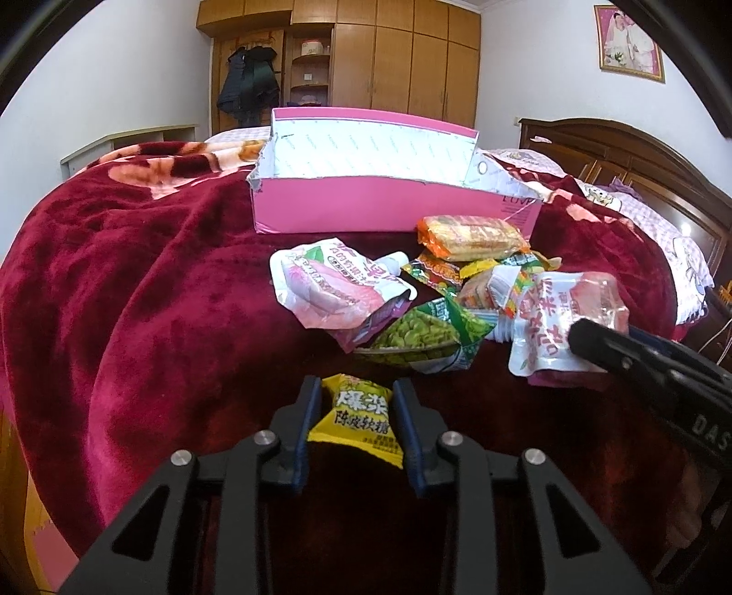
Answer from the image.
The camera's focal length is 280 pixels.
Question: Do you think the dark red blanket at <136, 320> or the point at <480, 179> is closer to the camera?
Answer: dark red blanket at <136, 320>

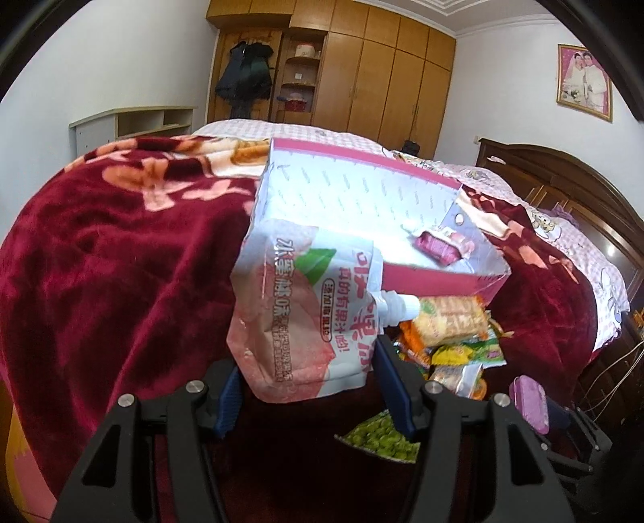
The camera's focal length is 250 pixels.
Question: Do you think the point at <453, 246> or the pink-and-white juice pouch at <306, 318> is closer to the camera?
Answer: pink-and-white juice pouch at <306, 318>

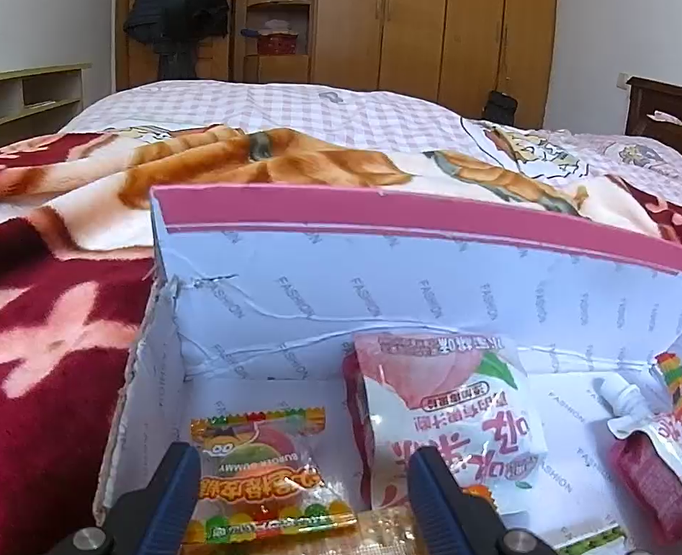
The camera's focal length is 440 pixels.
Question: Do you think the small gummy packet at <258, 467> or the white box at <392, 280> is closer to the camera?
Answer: small gummy packet

